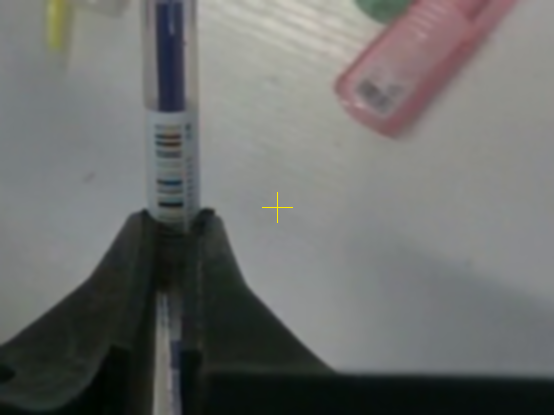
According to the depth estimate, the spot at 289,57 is 28 cm from the camera.
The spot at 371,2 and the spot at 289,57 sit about 4 cm from each other.
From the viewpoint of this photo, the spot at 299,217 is 28 cm away.
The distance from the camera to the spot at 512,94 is 26 cm.
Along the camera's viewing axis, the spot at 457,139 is 27 cm out.
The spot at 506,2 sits 25 cm from the camera.
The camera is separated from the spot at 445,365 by 27 cm.
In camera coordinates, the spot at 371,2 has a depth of 26 cm.
